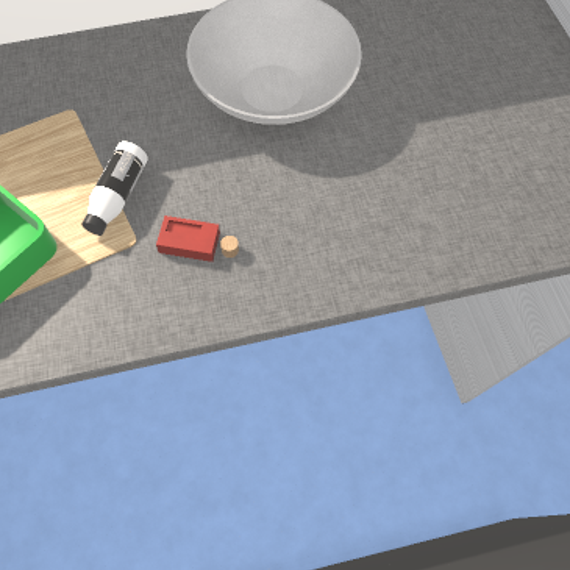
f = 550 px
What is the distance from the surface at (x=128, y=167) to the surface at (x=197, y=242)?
about 142 millimetres

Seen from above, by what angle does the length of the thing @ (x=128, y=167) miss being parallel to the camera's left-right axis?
about 73 degrees

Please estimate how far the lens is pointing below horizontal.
about 64 degrees

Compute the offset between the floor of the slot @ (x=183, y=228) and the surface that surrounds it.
about 6 millimetres

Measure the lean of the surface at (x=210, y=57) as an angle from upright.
about 46 degrees

